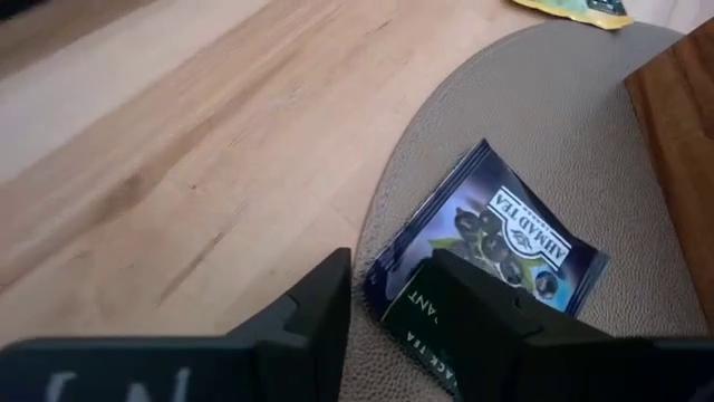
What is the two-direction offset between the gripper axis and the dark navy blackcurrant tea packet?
right by 2.8cm and up by 1.3cm
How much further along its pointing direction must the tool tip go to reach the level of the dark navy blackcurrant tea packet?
0.6cm
